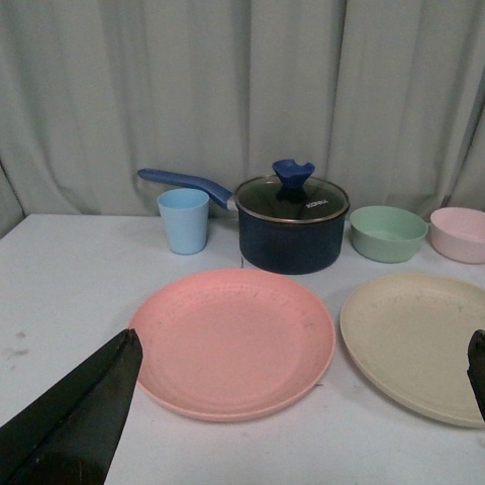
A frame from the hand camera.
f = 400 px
30 cm wide hole, the green bowl located at (395,243) pass or not
Return a boolean.
Answer:
true
how far away is the green bowl located at (395,243) from the camera in this shot
Answer:
about 58.6 cm
What depth would a depth sensor at the camera report for the beige plate located at (408,323)?
Answer:
about 48.6 cm
